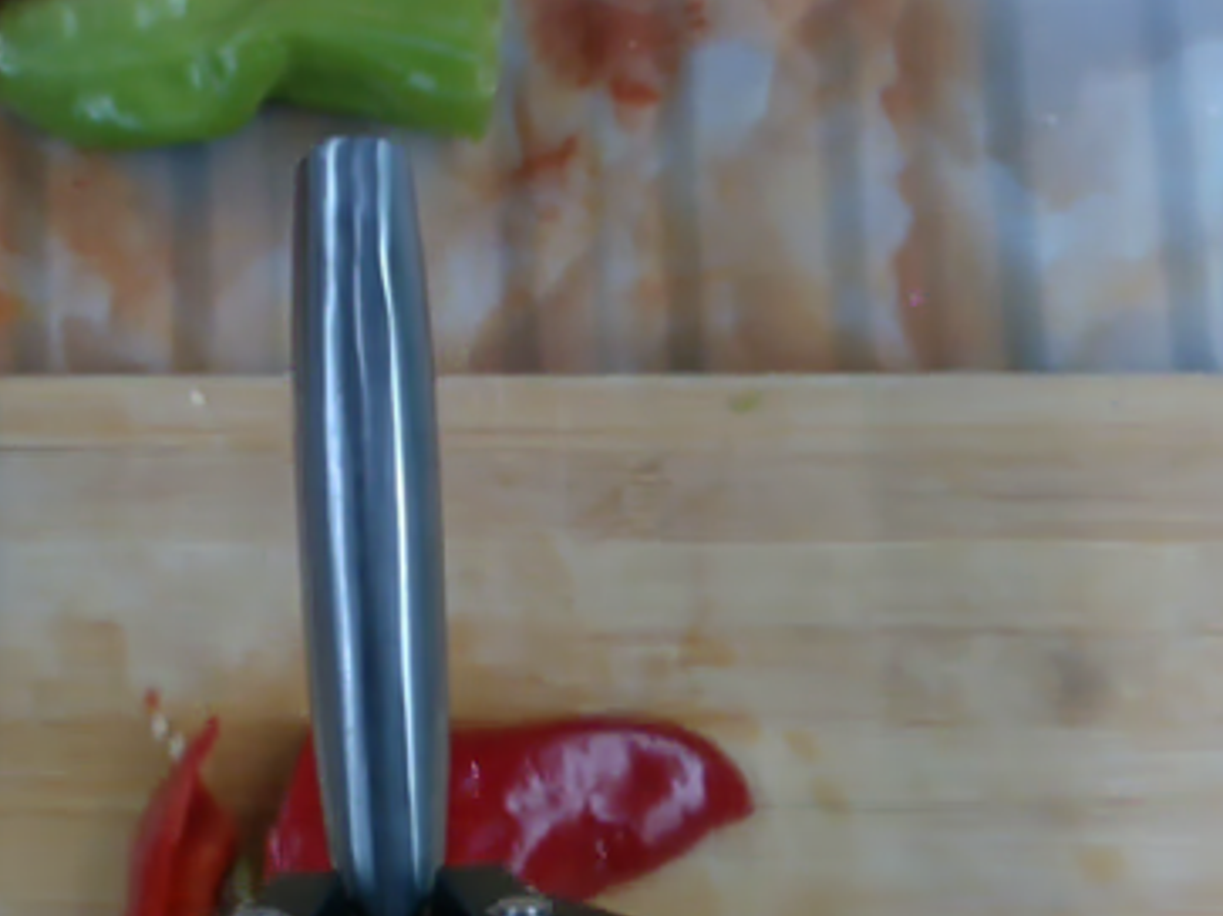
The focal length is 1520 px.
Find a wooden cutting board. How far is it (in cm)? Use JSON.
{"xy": [998, 638], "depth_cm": 34.3}
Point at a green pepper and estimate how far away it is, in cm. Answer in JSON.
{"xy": [224, 48], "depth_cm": 35.2}
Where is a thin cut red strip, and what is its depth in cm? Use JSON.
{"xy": [176, 850], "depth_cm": 32.7}
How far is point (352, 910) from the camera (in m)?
0.154
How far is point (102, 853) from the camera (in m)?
0.339
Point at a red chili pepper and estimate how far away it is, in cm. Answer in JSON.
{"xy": [577, 799], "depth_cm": 32.5}
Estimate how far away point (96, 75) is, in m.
0.353
